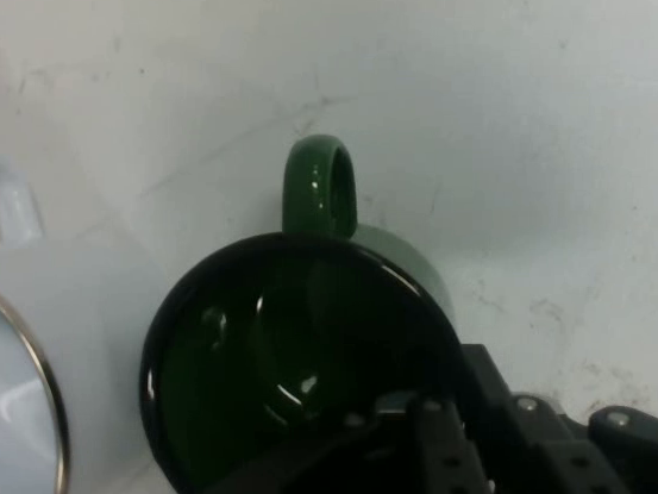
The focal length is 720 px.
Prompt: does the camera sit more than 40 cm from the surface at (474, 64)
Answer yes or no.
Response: No.

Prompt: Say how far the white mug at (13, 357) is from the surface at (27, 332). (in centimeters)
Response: Roughly 11.4 cm.

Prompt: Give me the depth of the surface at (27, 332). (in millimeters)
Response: Roughly 195 mm.

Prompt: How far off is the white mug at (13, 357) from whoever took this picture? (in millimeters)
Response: Roughly 296 mm.

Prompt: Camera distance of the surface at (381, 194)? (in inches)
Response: Roughly 10.5 in.

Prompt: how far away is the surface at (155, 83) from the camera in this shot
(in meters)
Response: Roughly 0.280 m.

